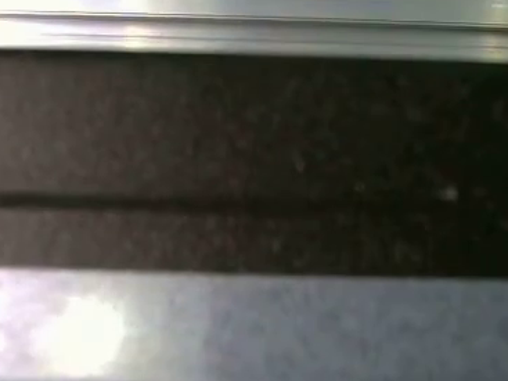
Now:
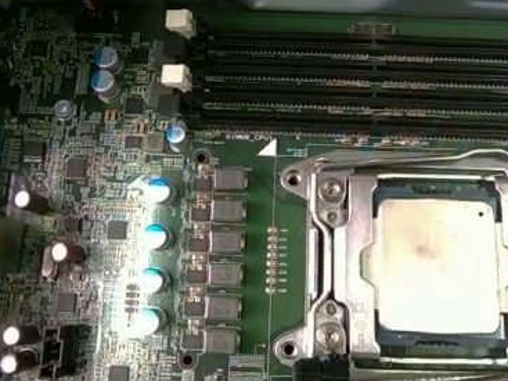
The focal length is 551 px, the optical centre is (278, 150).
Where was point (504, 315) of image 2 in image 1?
out of view
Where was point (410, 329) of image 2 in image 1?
out of view
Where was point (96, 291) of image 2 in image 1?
out of view
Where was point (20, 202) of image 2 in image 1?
out of view
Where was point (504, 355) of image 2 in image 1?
out of view
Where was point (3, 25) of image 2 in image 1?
out of view
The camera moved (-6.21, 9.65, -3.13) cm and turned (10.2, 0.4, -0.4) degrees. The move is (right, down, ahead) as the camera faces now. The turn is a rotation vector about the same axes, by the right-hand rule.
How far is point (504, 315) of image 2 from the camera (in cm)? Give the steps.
In image 1: out of view, so can't triangulate
Depth by eye: about 17.3 cm
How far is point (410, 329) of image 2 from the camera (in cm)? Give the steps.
In image 1: out of view, so can't triangulate
Depth by eye: about 16.9 cm
